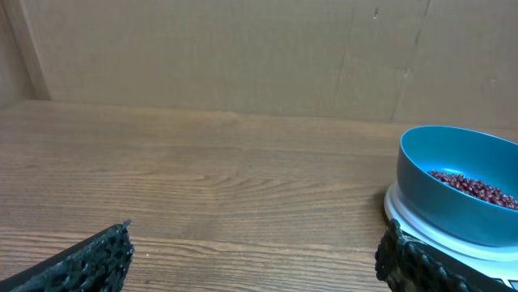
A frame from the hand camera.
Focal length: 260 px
1. vertical distance from gripper axis to the white scale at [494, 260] (gripper frame), in centimeters?
15 down
2. Suppose you drive the end effector forward by 10 cm. Would you still come up short of the bowl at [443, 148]?
Yes
3. left or right of the jaws: the bowl
right
